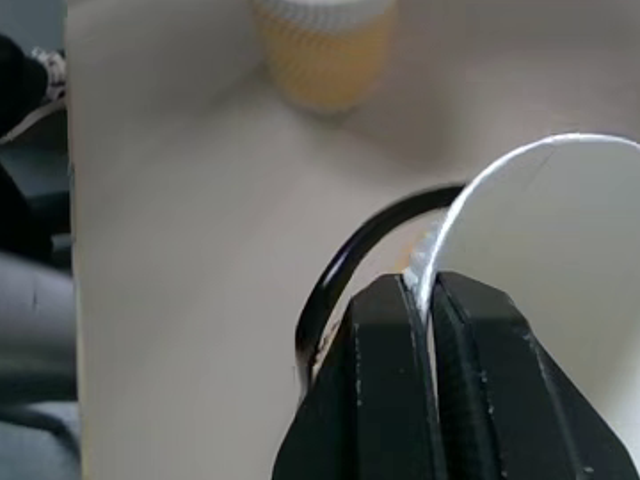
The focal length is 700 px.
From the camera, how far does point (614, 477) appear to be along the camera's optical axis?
6.2 cm

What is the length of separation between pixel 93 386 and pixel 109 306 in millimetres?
33

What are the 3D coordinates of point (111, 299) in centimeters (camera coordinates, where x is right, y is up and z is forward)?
(-8.6, -2.4, 29.3)

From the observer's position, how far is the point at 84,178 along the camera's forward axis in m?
0.312

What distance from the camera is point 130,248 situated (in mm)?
301

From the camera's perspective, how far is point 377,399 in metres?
0.067

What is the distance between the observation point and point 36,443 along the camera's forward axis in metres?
0.934

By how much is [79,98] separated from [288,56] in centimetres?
10.4

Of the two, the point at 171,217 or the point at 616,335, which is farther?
the point at 171,217

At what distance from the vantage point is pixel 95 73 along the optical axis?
0.330 metres

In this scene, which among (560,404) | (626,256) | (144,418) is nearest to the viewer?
(560,404)

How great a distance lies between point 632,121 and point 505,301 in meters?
0.281

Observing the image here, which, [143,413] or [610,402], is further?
[143,413]

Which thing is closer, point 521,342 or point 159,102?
point 521,342

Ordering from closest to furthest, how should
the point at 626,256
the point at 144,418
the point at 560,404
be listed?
the point at 560,404 < the point at 626,256 < the point at 144,418

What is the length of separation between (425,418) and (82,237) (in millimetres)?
262

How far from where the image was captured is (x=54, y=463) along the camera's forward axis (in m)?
0.928

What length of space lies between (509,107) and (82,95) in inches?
7.81

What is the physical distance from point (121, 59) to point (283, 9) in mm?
105

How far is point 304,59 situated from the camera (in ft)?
0.947

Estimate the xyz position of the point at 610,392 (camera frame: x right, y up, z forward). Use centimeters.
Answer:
(5.8, -3.1, 13.9)

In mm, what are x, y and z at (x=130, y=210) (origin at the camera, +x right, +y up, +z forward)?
(-82, 13, 307)

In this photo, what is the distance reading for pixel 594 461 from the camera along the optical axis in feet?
0.207
